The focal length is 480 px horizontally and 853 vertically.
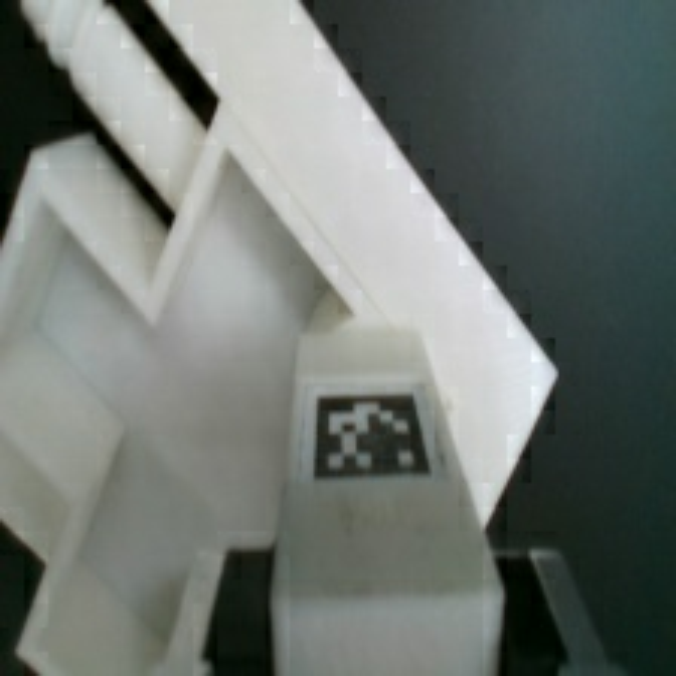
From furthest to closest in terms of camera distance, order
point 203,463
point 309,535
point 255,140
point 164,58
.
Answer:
point 203,463 > point 164,58 > point 255,140 > point 309,535

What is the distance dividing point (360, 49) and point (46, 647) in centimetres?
13.4

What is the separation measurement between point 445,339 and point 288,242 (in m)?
0.051

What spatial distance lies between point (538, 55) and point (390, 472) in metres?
0.101

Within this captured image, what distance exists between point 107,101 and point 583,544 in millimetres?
171

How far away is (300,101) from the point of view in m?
0.112

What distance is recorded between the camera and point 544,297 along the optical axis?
154mm

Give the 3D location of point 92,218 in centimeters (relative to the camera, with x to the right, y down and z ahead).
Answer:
(-6.2, -1.6, 11.9)

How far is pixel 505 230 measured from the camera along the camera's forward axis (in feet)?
0.491

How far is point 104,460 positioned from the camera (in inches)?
5.52

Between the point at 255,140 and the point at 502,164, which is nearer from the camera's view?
the point at 255,140

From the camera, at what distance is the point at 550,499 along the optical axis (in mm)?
166

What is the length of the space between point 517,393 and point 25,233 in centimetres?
12.8

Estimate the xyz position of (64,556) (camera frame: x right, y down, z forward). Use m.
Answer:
(-0.079, 0.036, 0.135)

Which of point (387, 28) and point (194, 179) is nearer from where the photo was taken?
point (194, 179)

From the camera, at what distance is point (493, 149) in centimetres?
14.5

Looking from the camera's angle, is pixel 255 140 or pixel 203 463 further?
pixel 203 463

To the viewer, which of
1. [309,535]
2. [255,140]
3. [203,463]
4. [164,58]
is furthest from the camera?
[203,463]

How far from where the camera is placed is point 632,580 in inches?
6.84

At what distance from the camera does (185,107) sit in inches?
4.96

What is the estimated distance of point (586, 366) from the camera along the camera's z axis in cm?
15.9

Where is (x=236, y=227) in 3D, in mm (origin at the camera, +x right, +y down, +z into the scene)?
(-32, -18, 144)
